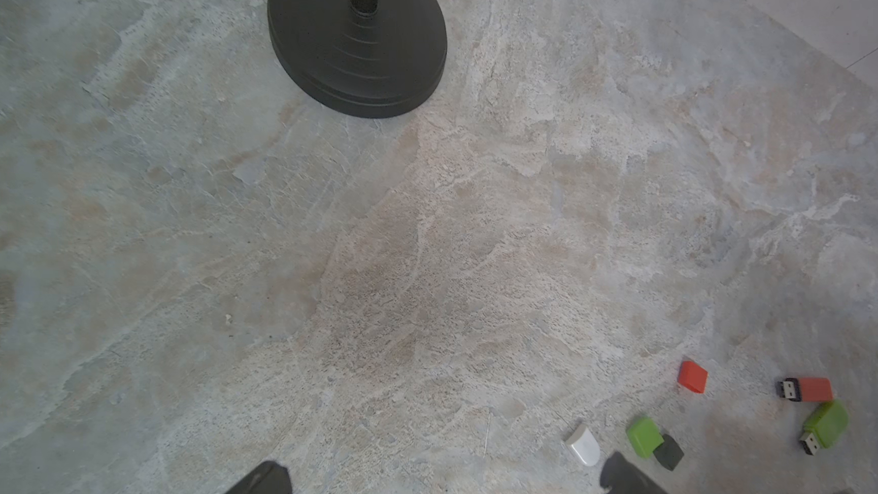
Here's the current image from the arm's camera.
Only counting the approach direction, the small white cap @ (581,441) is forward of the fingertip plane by 3.1 inches.
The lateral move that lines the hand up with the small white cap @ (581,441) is 3.2 inches to the right.
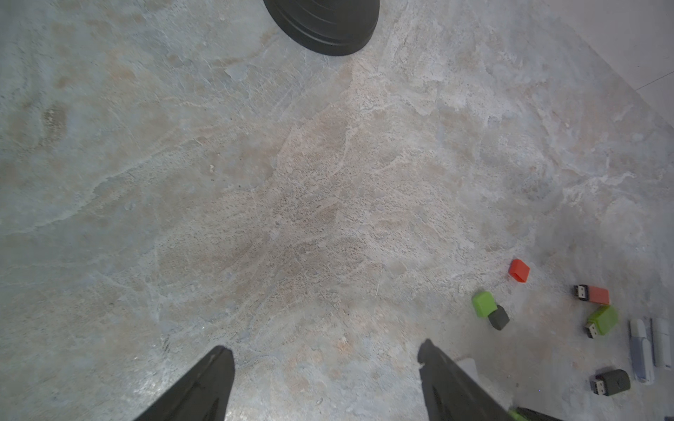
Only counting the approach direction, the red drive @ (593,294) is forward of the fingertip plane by 5.4 inches.
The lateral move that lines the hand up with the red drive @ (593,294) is 11.7 inches to the right.
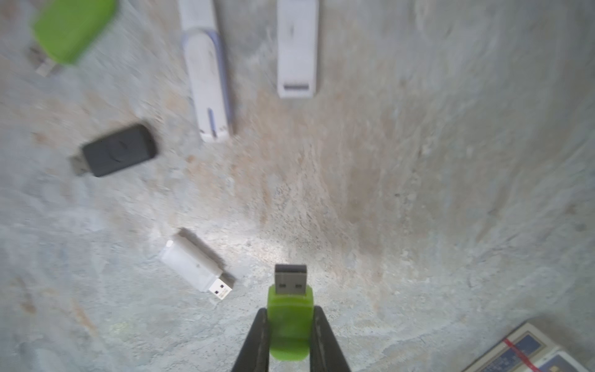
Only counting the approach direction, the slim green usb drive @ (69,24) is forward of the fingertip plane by 2.6 inches.
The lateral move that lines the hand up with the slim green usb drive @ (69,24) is 4.4 inches to the left.
